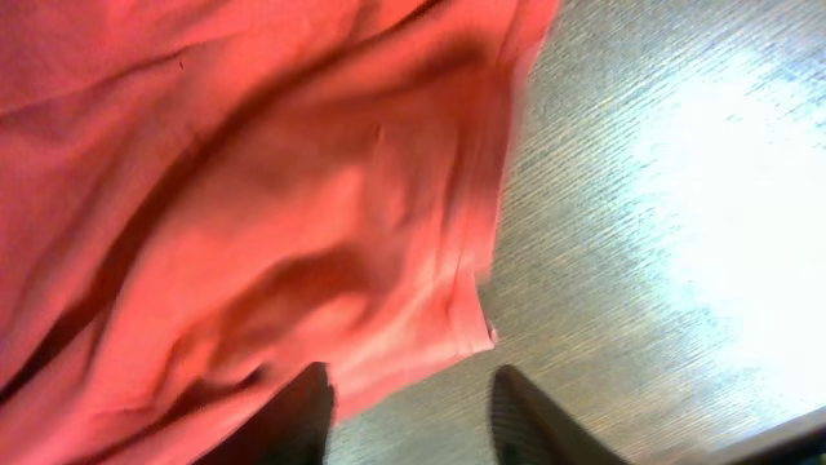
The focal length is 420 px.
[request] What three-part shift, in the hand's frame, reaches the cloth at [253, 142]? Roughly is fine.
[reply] Left: 70 millimeters, then up: 30 millimeters, then forward: 113 millimeters
